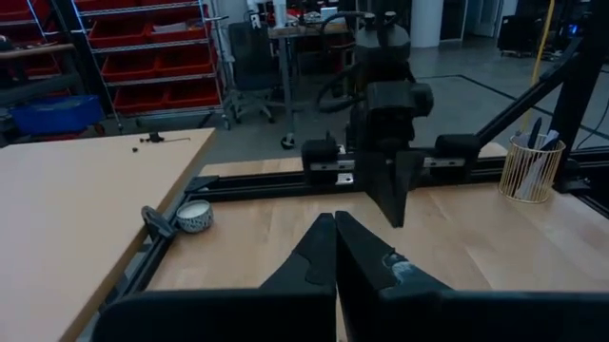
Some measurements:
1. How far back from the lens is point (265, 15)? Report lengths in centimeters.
248.9 cm
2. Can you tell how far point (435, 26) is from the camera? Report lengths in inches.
212.3 in
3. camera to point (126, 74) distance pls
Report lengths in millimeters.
2888 mm
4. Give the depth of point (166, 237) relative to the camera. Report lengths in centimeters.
50.0 cm
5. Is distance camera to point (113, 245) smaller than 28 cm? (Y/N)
N
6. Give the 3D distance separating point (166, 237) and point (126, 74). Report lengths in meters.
2.996 m
